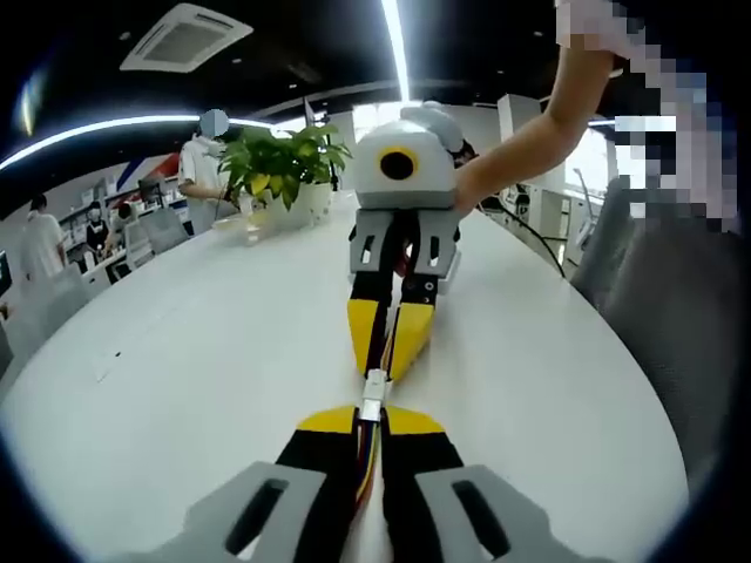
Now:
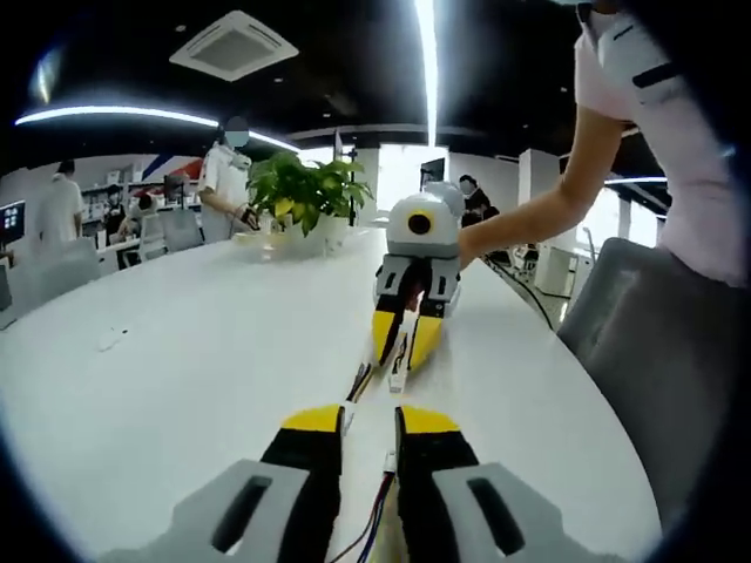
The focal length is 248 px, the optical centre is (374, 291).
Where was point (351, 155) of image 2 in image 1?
[324, 121]
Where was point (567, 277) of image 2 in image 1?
[561, 219]
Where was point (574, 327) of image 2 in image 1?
[587, 277]
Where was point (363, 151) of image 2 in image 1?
[335, 116]
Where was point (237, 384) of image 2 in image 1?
[238, 393]
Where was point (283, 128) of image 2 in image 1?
[250, 106]
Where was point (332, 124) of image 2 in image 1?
[300, 95]
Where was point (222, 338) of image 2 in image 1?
[215, 341]
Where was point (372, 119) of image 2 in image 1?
[340, 82]
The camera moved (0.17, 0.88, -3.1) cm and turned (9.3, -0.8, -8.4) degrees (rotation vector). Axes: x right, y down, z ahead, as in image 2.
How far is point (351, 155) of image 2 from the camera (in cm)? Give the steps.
Match in image 1: (324, 121)
Lens distortion: too large to triangulate
Depth ~ 194.2 cm
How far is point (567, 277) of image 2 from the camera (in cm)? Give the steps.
Match in image 1: (561, 219)
Lens distortion: too large to triangulate
Depth ~ 286.6 cm
